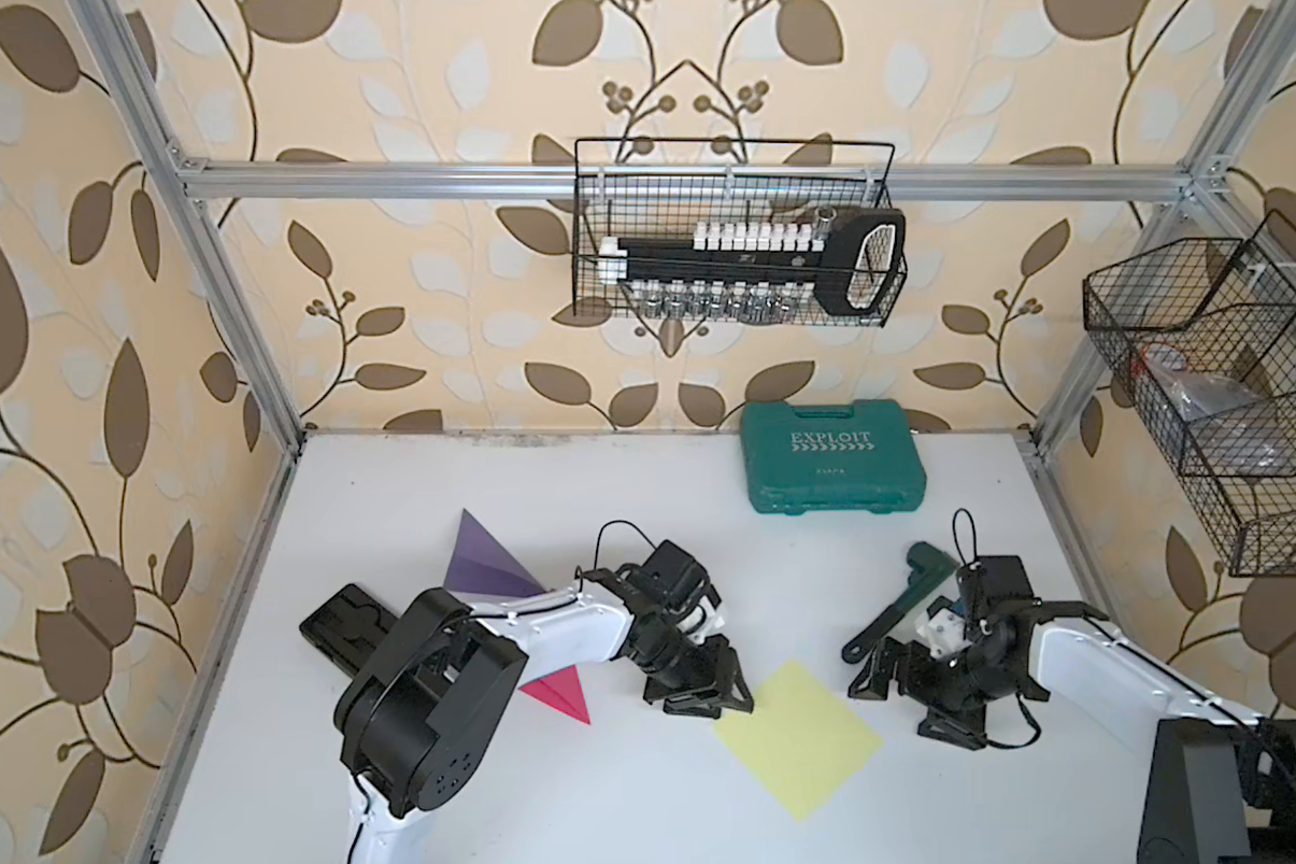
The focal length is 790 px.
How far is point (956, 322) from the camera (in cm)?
110.7
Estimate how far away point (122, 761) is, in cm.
87.1
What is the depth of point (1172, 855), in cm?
46.7
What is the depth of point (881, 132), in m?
0.920
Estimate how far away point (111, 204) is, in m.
0.863
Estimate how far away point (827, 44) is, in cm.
84.2
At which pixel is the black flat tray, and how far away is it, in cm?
(349, 615), 100.8 cm
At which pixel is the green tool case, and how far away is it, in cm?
(860, 457), 114.3 cm
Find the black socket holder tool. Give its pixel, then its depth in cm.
(851, 261), 86.1 cm
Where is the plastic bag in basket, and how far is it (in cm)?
(1230, 428), 71.4 cm
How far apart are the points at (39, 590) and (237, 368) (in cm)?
48.1
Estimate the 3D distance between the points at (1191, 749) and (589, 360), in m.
0.883
